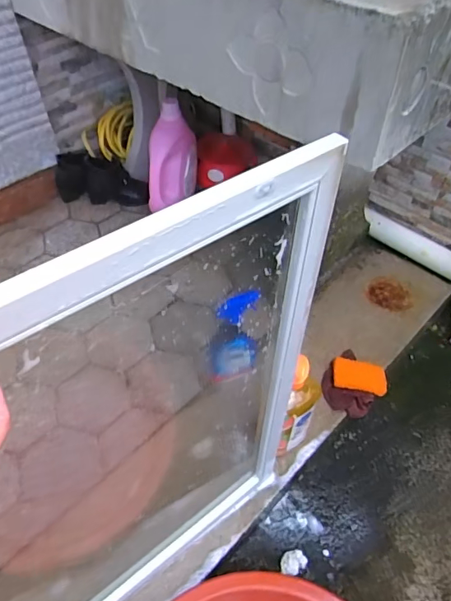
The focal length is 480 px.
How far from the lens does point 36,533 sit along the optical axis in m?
0.971

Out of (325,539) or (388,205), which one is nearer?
(325,539)

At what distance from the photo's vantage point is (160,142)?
1.534 metres

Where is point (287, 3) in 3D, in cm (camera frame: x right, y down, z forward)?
(9.5, -45.2, 73.1)

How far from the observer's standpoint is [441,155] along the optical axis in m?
1.339

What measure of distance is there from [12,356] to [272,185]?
0.999 meters

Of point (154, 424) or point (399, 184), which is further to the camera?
point (399, 184)

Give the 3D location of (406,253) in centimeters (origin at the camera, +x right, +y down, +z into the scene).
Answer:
(57.5, -14.8, 152.7)

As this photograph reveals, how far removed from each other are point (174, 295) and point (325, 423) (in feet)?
1.780

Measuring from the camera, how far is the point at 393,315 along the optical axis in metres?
1.366

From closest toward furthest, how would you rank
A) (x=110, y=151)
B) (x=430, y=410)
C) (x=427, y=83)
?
(x=427, y=83) < (x=430, y=410) < (x=110, y=151)

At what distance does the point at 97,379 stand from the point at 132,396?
0.348ft

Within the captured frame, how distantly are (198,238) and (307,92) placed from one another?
1.758 feet

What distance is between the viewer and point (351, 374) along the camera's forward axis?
118.0cm

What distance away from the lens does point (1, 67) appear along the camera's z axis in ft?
4.451

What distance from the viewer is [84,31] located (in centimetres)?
114.4

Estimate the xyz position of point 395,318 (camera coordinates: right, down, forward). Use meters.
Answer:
(0.481, 0.050, 1.358)

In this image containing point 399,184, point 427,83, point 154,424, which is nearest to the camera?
point 427,83

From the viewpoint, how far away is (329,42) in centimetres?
72.1

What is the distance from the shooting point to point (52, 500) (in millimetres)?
1020

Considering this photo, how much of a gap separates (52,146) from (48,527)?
114.9cm

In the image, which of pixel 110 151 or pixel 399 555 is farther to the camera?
pixel 110 151

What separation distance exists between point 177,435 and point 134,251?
82.4 centimetres
